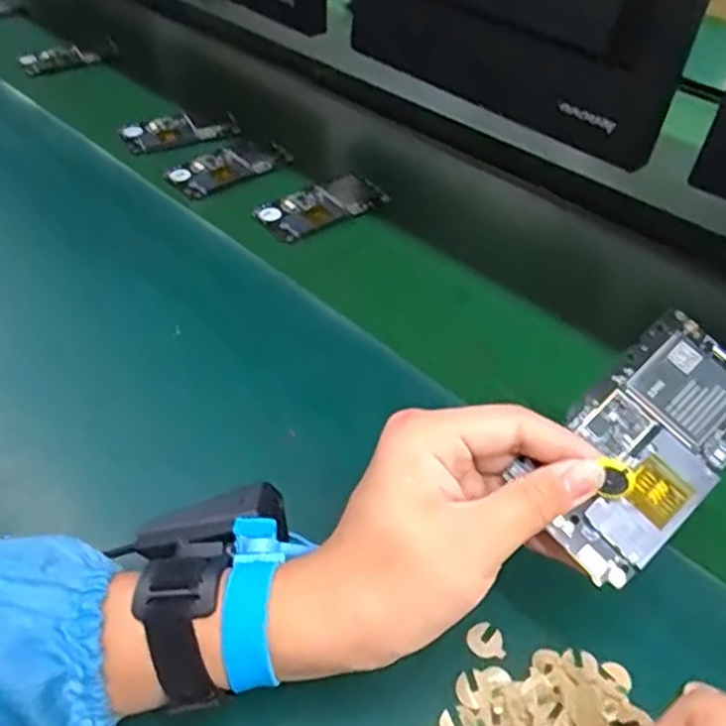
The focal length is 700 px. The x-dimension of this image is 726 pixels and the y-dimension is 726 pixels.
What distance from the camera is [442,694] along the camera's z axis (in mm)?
338

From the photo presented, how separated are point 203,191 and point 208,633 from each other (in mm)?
496

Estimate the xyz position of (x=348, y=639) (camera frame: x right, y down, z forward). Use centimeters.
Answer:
(-0.6, 10.7, 27.0)

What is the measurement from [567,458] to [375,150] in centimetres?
60.0

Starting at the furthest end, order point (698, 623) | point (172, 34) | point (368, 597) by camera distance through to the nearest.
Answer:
point (172, 34) > point (698, 623) > point (368, 597)

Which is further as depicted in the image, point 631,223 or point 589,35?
point 631,223

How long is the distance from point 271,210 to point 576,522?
1.450 feet

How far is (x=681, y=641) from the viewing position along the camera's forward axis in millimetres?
365

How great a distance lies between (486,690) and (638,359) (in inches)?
6.96

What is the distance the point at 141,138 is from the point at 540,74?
417mm

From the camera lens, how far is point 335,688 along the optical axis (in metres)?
0.340

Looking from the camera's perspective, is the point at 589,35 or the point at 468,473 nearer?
the point at 468,473

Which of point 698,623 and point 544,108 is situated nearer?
point 698,623

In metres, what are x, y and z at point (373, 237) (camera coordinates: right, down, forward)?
(0.009, -0.113, 0.629)

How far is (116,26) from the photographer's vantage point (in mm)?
1030

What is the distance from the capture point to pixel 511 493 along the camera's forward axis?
0.289 meters

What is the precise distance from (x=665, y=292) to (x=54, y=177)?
58.0cm

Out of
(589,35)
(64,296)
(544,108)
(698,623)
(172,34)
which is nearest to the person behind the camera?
(698,623)

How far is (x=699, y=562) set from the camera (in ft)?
1.264

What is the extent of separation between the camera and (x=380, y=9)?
2.514 feet

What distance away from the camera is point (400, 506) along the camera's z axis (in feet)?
0.919

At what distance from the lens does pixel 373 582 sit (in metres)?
0.274

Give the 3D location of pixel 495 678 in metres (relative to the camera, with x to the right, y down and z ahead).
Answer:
(0.065, 0.156, 0.344)
